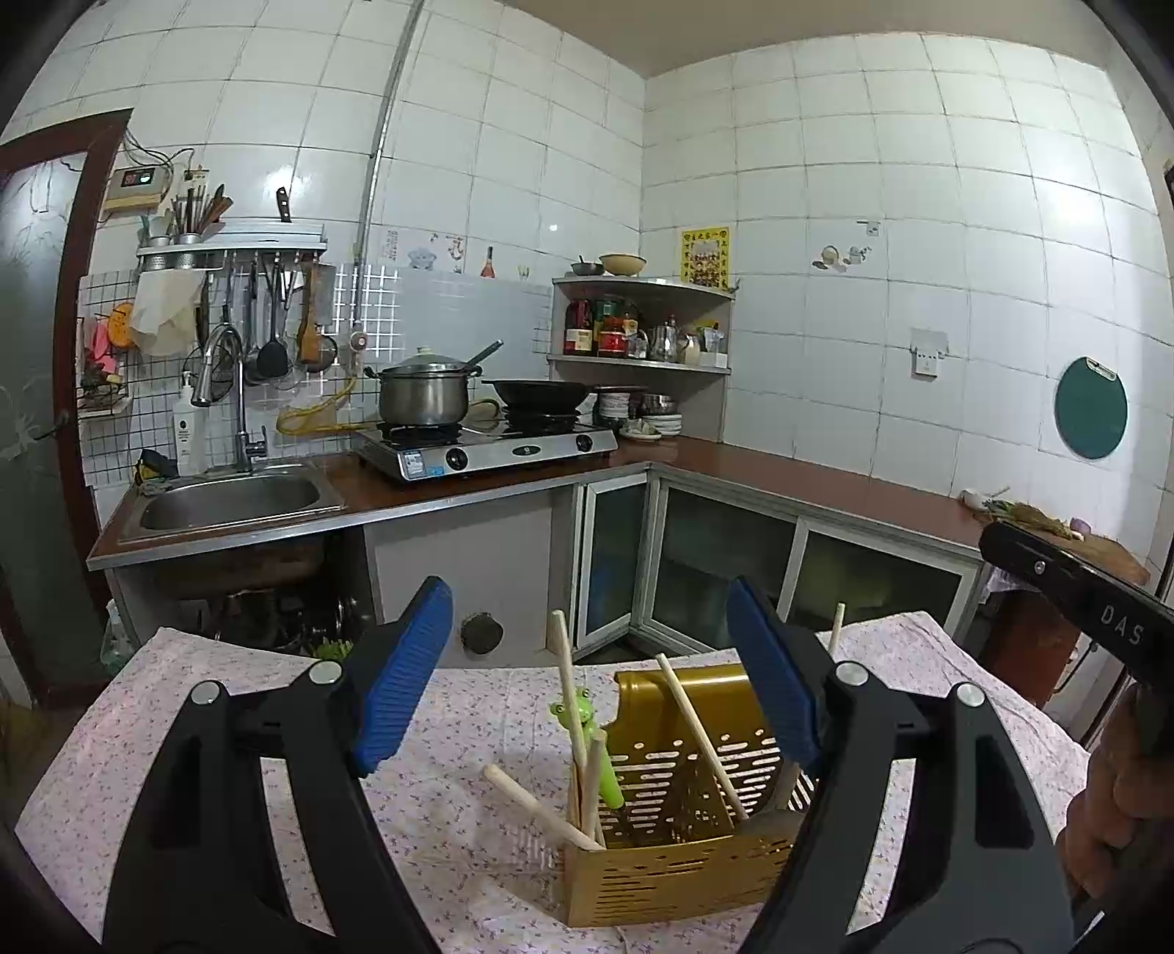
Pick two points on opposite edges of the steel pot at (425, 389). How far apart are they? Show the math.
True size ≈ 18.5 cm
Opposite edges: (432, 352), (441, 425)
Size in the image = √((441 - 432)² + (425 - 352)²) = 74 px
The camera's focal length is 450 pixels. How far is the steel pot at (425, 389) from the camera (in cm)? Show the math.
Depth = focal length · true size / size in the image = 450 · 18.5 / 74 = 112.5 cm
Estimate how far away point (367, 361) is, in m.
1.278
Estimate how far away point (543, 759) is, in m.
0.315
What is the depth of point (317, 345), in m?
1.083
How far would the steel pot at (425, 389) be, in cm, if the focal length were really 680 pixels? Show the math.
Depth = focal length · true size / size in the image = 680 · 18.5 / 74 = 170.0 cm
